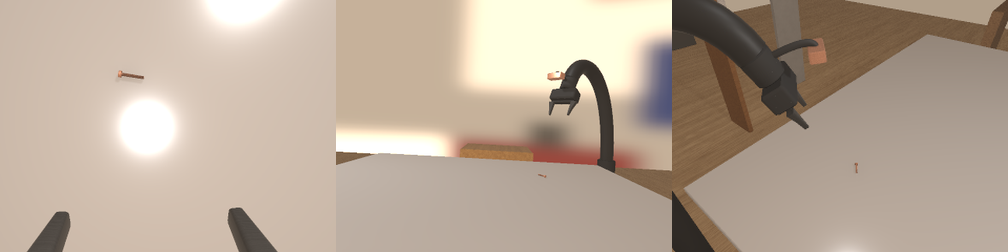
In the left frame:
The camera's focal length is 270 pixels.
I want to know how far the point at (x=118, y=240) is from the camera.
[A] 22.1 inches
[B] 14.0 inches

[B] 14.0 inches

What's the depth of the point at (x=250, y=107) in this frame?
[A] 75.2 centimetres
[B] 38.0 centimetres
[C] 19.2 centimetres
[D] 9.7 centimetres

[B] 38.0 centimetres

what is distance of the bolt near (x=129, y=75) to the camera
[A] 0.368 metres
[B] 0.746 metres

[A] 0.368 metres

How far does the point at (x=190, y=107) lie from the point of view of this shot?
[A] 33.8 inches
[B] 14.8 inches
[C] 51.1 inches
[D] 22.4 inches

[B] 14.8 inches

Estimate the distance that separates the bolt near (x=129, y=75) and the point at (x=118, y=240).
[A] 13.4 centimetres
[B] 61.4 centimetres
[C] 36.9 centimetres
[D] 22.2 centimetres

[D] 22.2 centimetres

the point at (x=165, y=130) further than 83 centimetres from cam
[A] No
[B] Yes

[A] No

